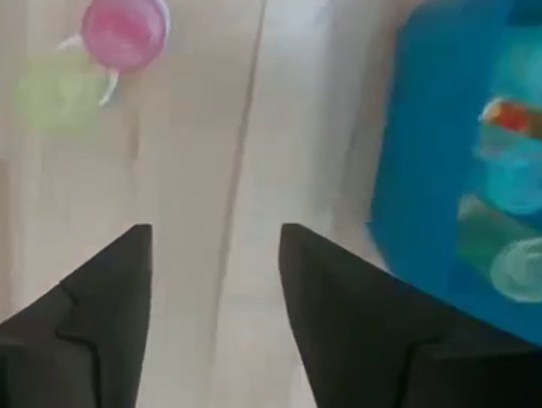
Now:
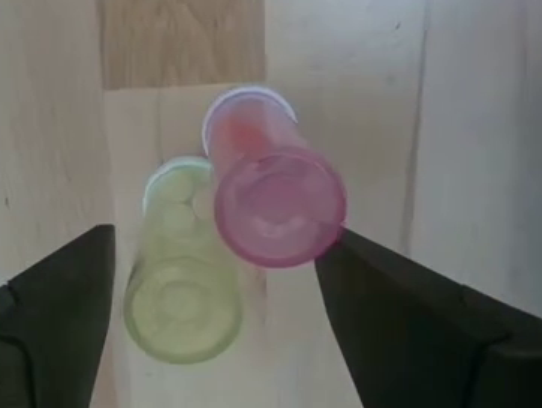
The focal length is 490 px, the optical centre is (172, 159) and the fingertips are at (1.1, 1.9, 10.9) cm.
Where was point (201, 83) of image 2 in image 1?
out of view
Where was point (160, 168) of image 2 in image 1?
[68, 38]
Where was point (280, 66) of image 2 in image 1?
out of view
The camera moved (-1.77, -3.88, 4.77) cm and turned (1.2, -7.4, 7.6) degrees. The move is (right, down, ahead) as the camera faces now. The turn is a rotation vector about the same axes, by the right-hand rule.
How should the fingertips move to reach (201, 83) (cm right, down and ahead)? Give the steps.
In image 1: out of view, so can't triangulate
Depth by eye ≈ 13.7 cm
Right of the camera = (x − centre x) × depth / focal length = (201 − 172) × 13.7 / 490 = 0.8 cm
Down from the camera = (y − centre y) × depth / focal length = (83 − 159) × 13.7 / 490 = -2.1 cm
From the fingertips = (right, down, depth) − fingertips = (0.8, -2.1, 13.7) − (1.1, 1.9, 10.9) = (-0.3, -4.0, 2.8) cm
Between the fingers? no
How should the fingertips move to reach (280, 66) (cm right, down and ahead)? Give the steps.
In image 1: out of view, so can't triangulate
Depth by eye ≈ 13.5 cm
Right of the camera = (x − centre x) × depth / focal length = (280 − 172) × 13.5 / 490 = 3.0 cm
Down from the camera = (y − centre y) × depth / focal length = (66 − 159) × 13.5 / 490 = -2.6 cm
From the fingertips = (right, down, depth) − fingertips = (3.0, -2.6, 13.5) − (1.1, 1.9, 10.9) = (1.9, -4.5, 2.6) cm
Between the fingers? no
